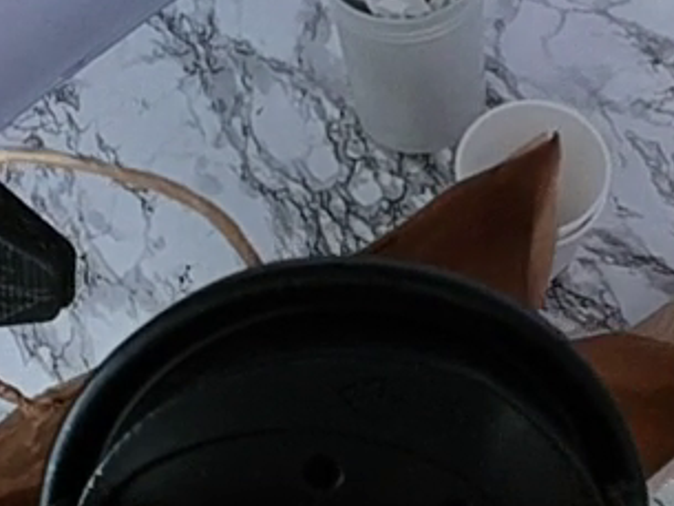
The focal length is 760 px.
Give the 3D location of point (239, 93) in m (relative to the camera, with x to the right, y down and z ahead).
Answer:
(-0.083, -0.134, 0.634)

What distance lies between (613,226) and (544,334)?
468mm

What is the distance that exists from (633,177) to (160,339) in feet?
1.686

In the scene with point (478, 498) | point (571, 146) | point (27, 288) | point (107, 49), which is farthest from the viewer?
point (107, 49)

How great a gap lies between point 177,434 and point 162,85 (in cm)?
60.6

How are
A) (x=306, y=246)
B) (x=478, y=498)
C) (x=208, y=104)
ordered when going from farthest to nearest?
(x=208, y=104) > (x=306, y=246) > (x=478, y=498)

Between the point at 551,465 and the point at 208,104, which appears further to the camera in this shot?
the point at 208,104

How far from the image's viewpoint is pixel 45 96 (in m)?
0.674

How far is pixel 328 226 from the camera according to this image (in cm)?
56.6

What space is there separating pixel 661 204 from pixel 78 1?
55.9 cm

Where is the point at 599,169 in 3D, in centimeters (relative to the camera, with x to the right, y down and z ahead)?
(14.9, -4.5, 41.3)

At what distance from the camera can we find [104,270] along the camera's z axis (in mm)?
582

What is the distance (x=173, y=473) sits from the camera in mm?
87

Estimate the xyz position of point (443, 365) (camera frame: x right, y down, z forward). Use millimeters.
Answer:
(12, 13, 88)

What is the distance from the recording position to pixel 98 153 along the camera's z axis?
632 millimetres

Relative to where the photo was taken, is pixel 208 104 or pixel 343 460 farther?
pixel 208 104

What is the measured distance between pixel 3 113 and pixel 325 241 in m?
0.384

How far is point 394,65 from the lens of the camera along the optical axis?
0.487m

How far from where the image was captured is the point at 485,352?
0.094 meters

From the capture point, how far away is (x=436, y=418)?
0.086 metres

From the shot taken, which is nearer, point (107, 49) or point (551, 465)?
point (551, 465)

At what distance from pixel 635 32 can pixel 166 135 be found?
1.343ft

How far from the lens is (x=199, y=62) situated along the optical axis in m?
0.657
